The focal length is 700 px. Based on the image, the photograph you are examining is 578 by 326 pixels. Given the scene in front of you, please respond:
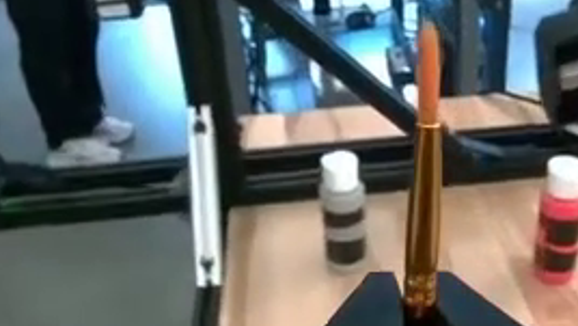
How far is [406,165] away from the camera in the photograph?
2.176 feet

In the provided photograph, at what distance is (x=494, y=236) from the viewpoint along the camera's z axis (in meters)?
0.584

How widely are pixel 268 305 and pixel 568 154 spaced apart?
0.327 metres

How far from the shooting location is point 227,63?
0.597 meters

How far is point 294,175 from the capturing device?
2.194ft

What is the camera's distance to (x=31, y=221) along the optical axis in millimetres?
679

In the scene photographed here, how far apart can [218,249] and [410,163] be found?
0.203m

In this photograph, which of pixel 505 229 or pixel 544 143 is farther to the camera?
pixel 544 143

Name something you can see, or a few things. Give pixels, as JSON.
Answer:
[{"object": "orange brush", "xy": [425, 163]}]

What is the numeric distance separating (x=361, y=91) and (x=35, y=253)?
5.392 ft

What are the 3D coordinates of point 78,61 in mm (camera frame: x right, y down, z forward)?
(-626, -304, 2194)

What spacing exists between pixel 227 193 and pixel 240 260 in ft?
0.263

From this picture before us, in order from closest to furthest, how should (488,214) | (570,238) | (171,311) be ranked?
1. (570,238)
2. (488,214)
3. (171,311)

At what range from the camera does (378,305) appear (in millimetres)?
89

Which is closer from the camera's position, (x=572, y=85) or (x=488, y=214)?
(x=572, y=85)

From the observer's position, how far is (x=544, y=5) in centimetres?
324.9

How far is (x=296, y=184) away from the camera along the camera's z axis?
0.663 m

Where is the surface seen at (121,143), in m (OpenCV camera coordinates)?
(-0.558, -0.064, 2.443)
